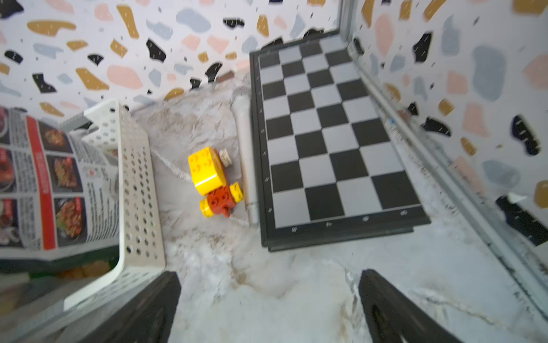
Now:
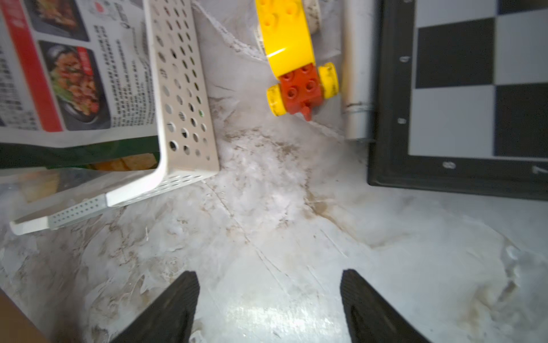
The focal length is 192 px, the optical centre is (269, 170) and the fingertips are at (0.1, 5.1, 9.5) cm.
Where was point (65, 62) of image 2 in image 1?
[66, 207]
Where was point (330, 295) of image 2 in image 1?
out of view
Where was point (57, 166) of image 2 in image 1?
[37, 276]
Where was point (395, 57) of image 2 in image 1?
[263, 179]
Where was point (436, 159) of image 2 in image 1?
[288, 227]
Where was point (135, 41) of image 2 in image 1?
[110, 186]
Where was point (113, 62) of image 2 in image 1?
[95, 201]
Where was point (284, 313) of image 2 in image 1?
out of view
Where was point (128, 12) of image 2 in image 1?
[108, 171]
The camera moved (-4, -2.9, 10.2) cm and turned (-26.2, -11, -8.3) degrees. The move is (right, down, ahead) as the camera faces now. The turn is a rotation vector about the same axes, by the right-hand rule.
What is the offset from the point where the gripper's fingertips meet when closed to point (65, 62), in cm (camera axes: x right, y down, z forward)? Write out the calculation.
Same point in image 1: (66, 207)
Lens distortion: small
Without the rotation = (66, 207) rotated by (26.2, 11, 8.3) degrees = (128, 94)
Shift in x = 128 - 65 = 63 px
Pixels from centre = 128 - 269 = -141 px
Depth = (focal length * move right - pixels from centre * move ahead) / shift = (192 * (-4) - (-141) * 10.2) / 63 = (-768 - (-1438.2)) / 63 = 670.2 / 63 = 10.6 cm
Right of the camera ≈ -11.3 cm
Down from the camera ≈ -5.5 cm
From the fingertips = (right, down, depth) - fingertips = (-11.3, -5.5, 10.6) - (0.1, 5.1, 9.5) = (-11.4, -10.6, 1.1) cm
Between the fingers? no
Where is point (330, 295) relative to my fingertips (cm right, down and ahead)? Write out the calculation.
Same point in image 1: out of view, so can't triangulate
Depth ≈ 16.8 cm
Right of the camera ≈ 5.3 cm
Down from the camera ≈ 10.2 cm
From the fingertips = (right, down, depth) - fingertips = (5.3, 10.2, 16.8) - (0.1, 5.1, 9.5) = (5.2, 5.1, 7.3) cm
Between the fingers? no
